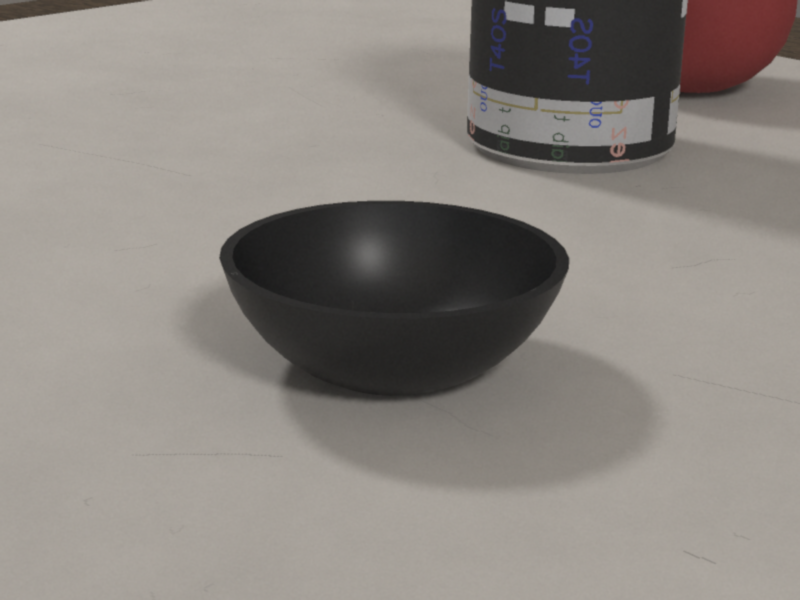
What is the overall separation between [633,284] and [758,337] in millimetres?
45

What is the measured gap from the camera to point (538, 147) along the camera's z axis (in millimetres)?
513

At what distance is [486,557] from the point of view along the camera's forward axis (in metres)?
0.283

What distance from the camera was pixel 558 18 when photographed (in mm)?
496

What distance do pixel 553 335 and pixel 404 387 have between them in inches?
2.39

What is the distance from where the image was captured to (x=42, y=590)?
0.270 m

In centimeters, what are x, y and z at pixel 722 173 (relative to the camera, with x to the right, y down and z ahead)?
(11.0, -4.3, 52.2)

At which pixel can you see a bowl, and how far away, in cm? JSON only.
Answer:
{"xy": [393, 278], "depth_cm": 38.9}

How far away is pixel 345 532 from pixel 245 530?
19 mm

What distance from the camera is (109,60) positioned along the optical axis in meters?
0.666

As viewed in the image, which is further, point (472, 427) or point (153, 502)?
point (472, 427)

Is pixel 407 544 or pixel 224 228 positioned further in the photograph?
pixel 224 228

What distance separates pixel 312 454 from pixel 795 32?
16.260ft

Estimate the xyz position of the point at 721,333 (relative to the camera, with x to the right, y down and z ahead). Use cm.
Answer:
(8.2, 0.9, 38.8)

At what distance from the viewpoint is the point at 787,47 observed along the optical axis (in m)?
4.785

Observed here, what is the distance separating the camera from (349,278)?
15.23 inches

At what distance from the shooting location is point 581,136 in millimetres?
509

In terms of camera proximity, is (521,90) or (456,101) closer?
(521,90)
